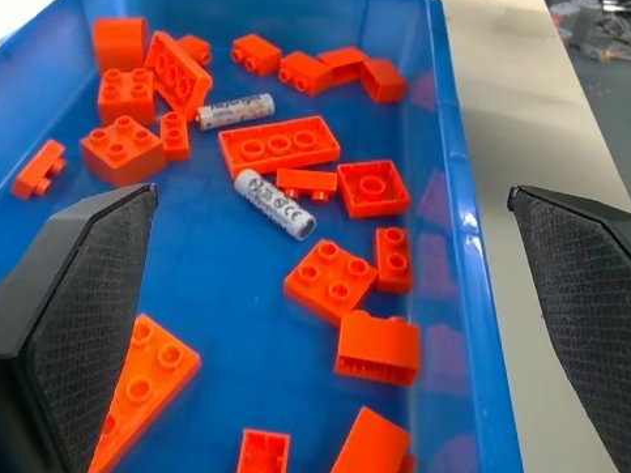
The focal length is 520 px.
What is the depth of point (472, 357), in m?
0.145
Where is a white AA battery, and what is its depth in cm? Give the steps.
Location: (251, 186)
Opposite edges: (238, 175), (310, 232)
Span in pixels = sqrt((310 - 238)^2 + (232 - 175)^2) = 92 px
Actual span: about 4.5 cm
Distance from the camera = focal length * actual span / span in pixels = 520 * 4.5 / 92 = 25.4 cm
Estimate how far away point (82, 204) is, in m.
0.082
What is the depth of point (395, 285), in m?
0.224
